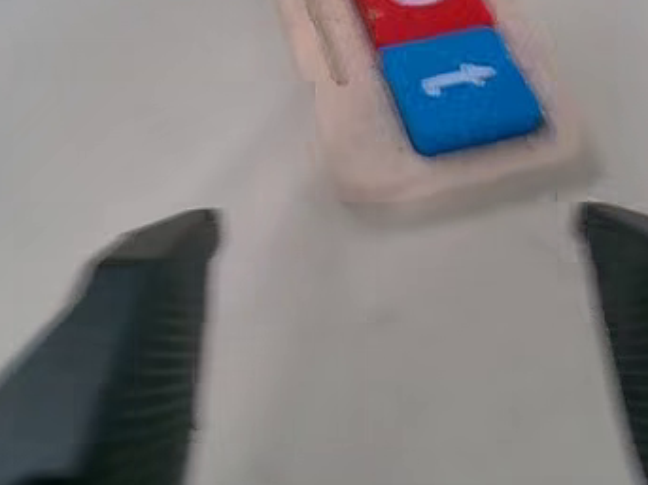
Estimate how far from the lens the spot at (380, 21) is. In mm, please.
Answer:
Looks like 184mm.
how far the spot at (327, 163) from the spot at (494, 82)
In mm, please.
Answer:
About 43mm.
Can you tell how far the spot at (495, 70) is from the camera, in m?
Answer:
Depth: 0.172m.
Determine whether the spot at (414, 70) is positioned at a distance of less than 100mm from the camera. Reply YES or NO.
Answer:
NO.
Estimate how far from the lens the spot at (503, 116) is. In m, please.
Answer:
Approximately 0.164m.
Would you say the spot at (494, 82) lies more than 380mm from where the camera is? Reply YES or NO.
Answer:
NO.
